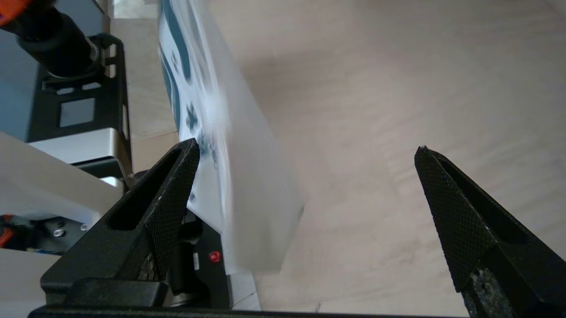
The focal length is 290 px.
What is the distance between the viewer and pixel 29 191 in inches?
11.15

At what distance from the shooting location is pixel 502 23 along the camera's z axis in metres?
0.292

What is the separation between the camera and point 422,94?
262 millimetres

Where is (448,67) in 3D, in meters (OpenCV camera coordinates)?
(0.158, -0.089, 0.274)

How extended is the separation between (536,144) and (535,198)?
52mm

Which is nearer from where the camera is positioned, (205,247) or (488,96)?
(488,96)

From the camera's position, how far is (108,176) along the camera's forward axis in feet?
1.479

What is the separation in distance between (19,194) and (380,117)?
35.6 cm

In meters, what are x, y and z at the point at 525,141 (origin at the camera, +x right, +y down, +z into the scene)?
(0.200, -0.015, 0.234)

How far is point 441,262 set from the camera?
19.3 cm

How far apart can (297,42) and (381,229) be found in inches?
8.12

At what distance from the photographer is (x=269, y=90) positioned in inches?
10.82

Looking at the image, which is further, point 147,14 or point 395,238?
point 147,14

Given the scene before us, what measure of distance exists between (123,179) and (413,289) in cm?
44.0

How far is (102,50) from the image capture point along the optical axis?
530 millimetres

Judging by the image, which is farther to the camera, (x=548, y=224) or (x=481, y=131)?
(x=481, y=131)

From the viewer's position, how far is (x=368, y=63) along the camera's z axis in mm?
283

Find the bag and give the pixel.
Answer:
[247,177]
